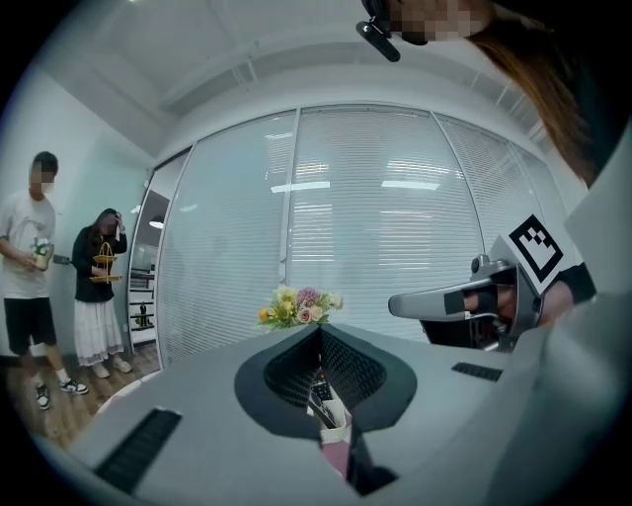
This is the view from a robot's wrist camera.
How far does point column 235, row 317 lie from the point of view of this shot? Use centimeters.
Approx. 67.8cm
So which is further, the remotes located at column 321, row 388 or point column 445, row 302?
The remotes located at column 321, row 388
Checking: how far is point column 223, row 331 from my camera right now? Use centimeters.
Approx. 67.3cm
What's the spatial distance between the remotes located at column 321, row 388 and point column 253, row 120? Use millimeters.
Approx. 1674mm
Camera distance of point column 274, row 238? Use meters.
Approx. 0.724m
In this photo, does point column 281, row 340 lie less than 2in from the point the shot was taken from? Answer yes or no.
No
